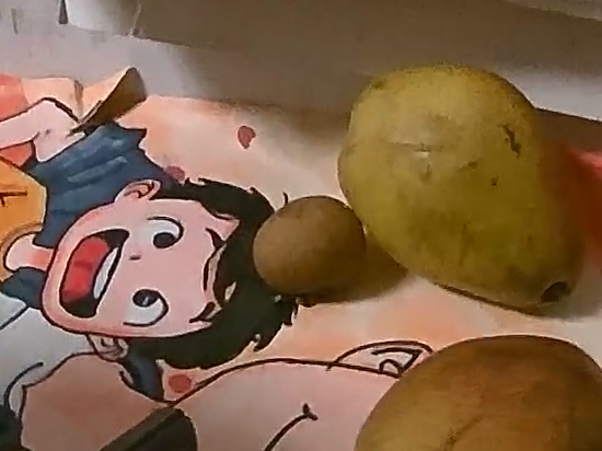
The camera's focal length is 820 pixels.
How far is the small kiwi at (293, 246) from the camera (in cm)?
22.0
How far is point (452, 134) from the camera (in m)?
0.20
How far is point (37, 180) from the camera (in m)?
0.25
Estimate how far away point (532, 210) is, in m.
0.20
